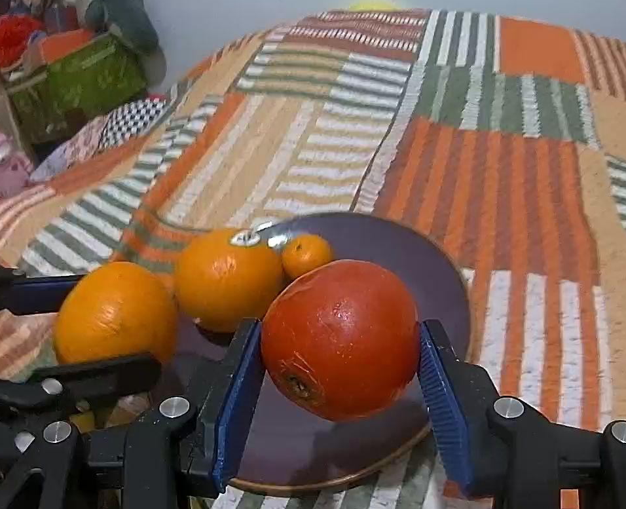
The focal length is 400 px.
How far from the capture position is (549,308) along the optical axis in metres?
0.214

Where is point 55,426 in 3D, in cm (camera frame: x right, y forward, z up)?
(-5.4, 6.7, -3.7)

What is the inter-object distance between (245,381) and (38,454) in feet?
0.174

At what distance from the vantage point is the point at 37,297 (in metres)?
0.165

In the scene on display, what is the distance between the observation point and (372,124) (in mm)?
393

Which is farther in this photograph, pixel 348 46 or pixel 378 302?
pixel 348 46

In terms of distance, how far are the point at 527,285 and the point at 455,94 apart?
259mm

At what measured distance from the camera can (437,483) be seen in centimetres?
16.0

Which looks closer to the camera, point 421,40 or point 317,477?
point 317,477

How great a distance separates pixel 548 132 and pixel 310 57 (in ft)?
0.962

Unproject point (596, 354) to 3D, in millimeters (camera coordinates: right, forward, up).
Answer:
(159, 183, -59)

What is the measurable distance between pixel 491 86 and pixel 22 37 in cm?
166.4

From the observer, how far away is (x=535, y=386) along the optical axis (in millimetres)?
181

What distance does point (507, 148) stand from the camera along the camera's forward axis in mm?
337

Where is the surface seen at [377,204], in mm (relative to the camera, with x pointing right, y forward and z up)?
(51, 316, 39)

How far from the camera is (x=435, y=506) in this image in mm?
152

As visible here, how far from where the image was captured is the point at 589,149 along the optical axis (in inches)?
12.55

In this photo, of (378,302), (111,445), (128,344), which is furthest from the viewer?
(128,344)

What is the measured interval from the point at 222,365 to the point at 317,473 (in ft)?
0.335

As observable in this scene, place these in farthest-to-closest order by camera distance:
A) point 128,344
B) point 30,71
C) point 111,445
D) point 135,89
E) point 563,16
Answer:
point 135,89 → point 30,71 → point 563,16 → point 128,344 → point 111,445

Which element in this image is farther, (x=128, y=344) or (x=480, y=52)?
(x=480, y=52)

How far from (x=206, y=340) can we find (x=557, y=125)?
0.378m

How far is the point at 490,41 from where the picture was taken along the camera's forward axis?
450mm
